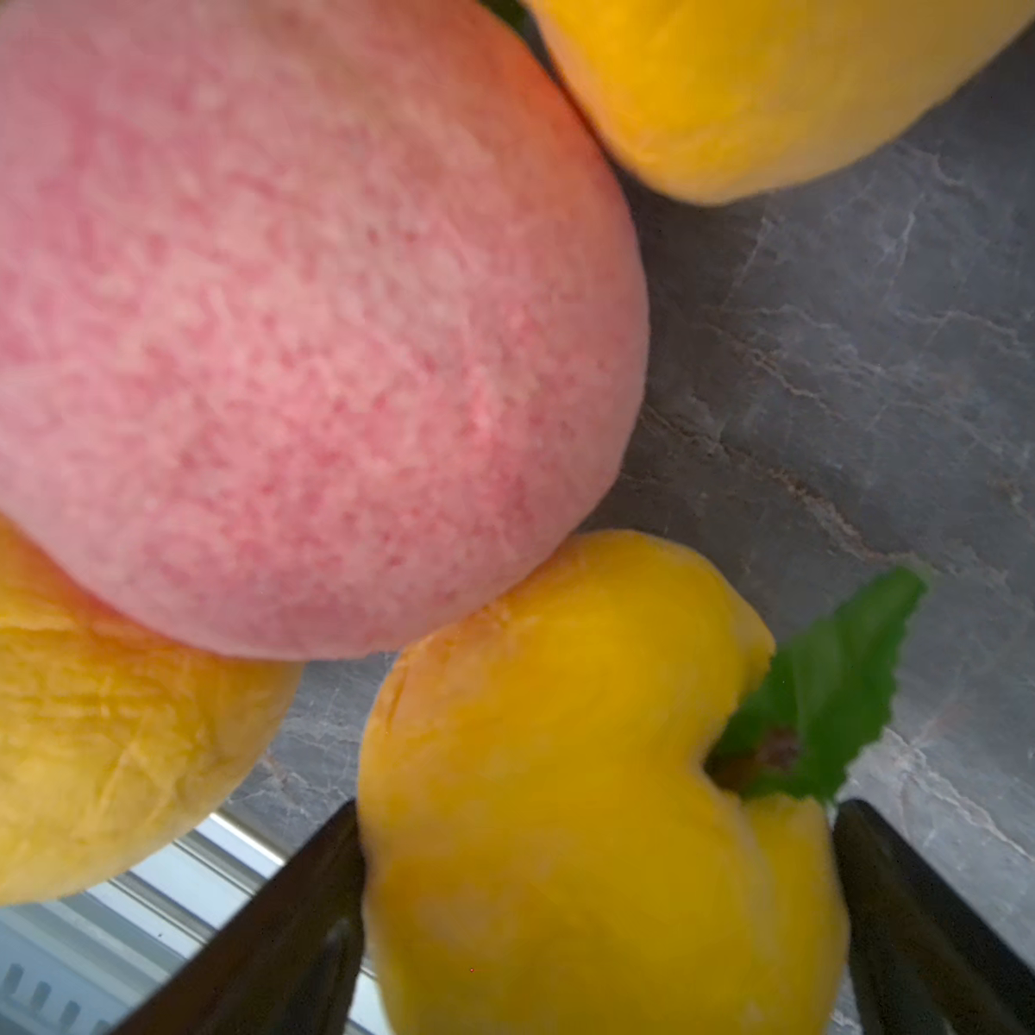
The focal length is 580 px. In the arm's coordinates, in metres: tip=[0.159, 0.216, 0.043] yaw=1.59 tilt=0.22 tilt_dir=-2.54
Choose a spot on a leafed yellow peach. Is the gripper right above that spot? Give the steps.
Leafed yellow peach: pixel (545, 717)
Spot straight below the gripper: (599, 837)
Gap right in the picture ≈ -0.005 m
Gap up in the picture ≈ 0.028 m
Picture right, in the arm's axes = (cos(yaw), sin(yaw)) = (cos(1.59), sin(1.59)) = (-0.019, 1.000)
Picture up, in the arm's axes = (-sin(yaw), cos(yaw)) = (-1.000, -0.019)
Move = gap right * picture right + gap up * picture up = -0.005 * (-0.019, 1.000) + 0.028 * (-1.000, -0.019) = (-0.028, -0.006) m
New position = tip + move = (0.159, 0.216) + (-0.028, -0.006) = (0.131, 0.210) m
Length of the move = sqrt((-0.028)^2 + (-0.006)^2) = 0.029 m
Lined up (within 0.02 m)? 0.029 >= 0.02, so no
